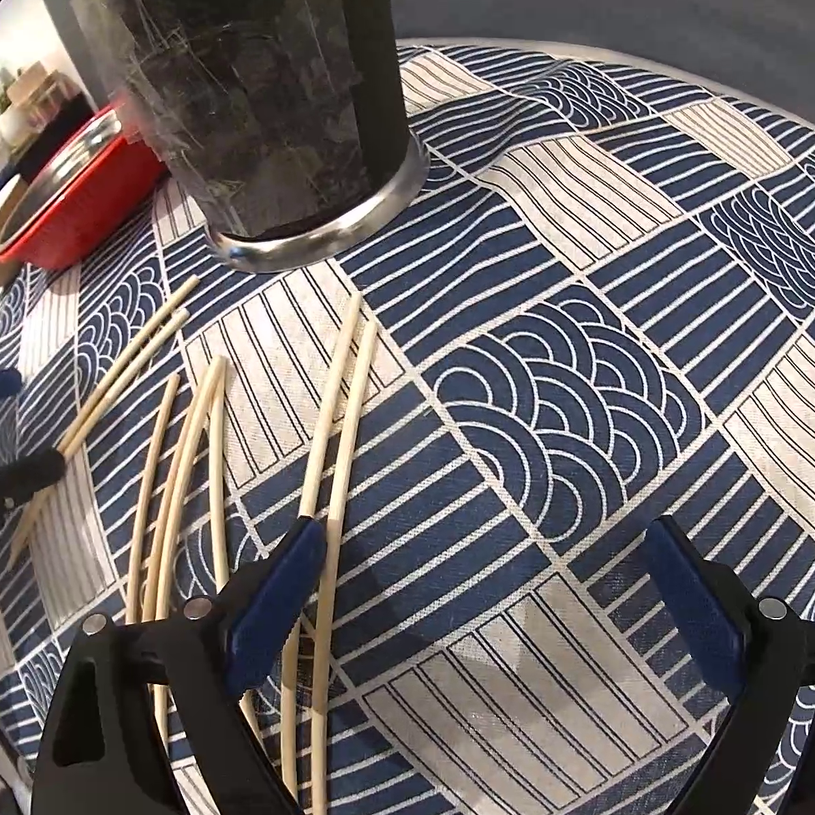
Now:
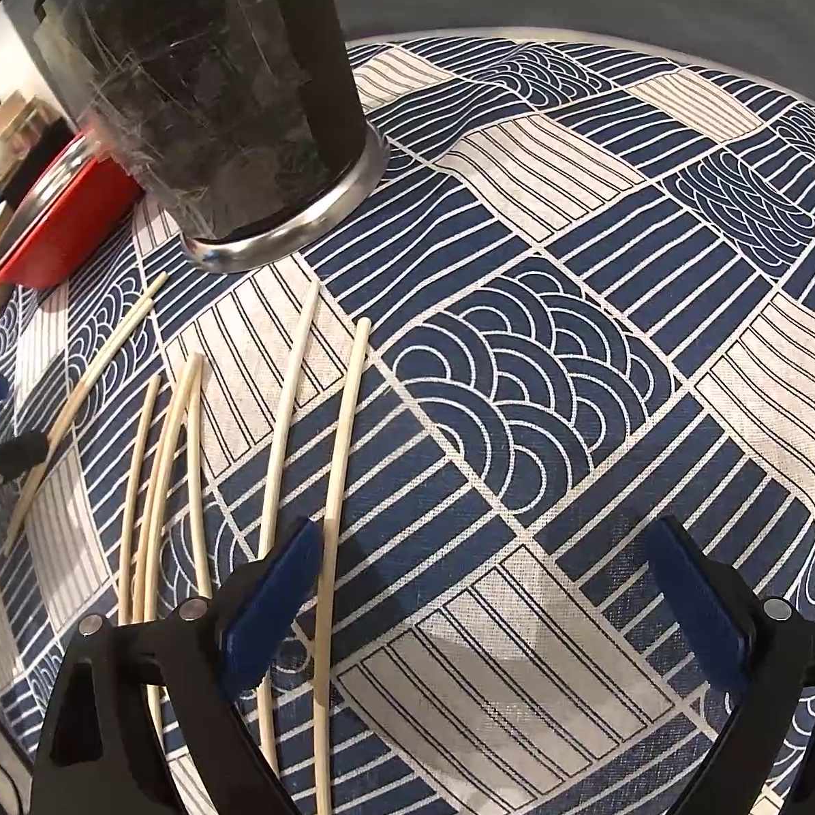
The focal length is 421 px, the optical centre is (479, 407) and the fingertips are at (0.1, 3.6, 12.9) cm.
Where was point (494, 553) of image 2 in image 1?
[529, 580]
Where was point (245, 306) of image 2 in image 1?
[275, 310]
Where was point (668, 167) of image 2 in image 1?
[703, 201]
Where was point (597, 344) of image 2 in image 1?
[635, 378]
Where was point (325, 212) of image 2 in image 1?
[362, 219]
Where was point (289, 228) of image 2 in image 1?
[325, 232]
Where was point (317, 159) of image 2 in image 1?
[359, 163]
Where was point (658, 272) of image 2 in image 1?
[694, 308]
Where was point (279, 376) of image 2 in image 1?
[311, 387]
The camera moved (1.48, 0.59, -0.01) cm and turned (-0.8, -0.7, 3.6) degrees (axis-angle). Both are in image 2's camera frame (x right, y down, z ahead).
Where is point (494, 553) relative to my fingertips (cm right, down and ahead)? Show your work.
Match in image 1: (529, 580)
Lens distortion: too large to triangulate
Estimated depth ≈ 11.5 cm
Right of the camera ≈ 0.4 cm
Down from the camera ≈ 4.2 cm
From the fingertips = (right, down, depth) - fingertips = (0.4, 4.2, 11.5) - (0.1, 3.6, 12.9) = (0.3, 0.6, -1.4) cm
Between the fingers? yes
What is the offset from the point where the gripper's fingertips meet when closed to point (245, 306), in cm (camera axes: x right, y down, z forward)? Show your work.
Match in image 1: (275, 310)
Lens distortion: too large to triangulate
Estimated depth ≈ 14.9 cm
Right of the camera ≈ -9.5 cm
Down from the camera ≈ -4.1 cm
From the fingertips = (right, down, depth) - fingertips = (-9.5, -4.1, 14.9) - (0.1, 3.6, 12.9) = (-9.6, -7.7, 2.0) cm
Between the fingers? no
